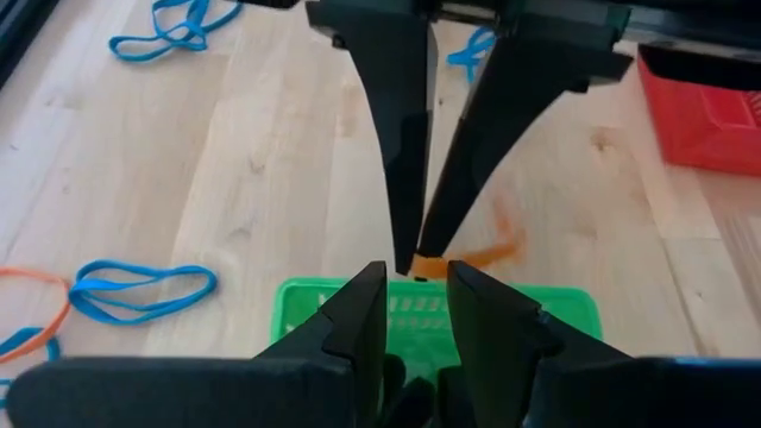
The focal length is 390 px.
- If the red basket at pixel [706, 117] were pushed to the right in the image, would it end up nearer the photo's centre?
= no
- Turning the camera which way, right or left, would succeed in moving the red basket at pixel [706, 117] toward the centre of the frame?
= right
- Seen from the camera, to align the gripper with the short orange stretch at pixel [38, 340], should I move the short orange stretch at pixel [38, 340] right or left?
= right
